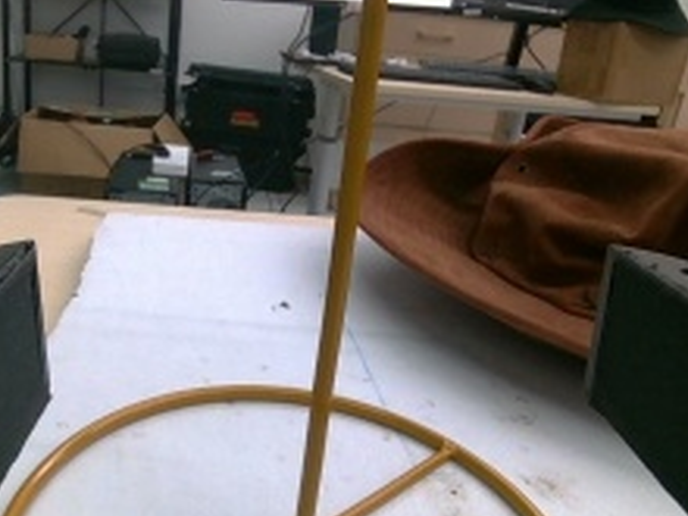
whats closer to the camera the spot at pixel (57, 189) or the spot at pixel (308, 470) the spot at pixel (308, 470)
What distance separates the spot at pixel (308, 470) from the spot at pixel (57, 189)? 258.4 centimeters
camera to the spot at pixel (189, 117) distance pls 282.2 centimeters
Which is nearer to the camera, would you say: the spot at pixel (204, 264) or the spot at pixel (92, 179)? the spot at pixel (204, 264)
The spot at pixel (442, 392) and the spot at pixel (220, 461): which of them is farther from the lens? the spot at pixel (442, 392)
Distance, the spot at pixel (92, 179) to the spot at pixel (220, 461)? 248.0 centimeters
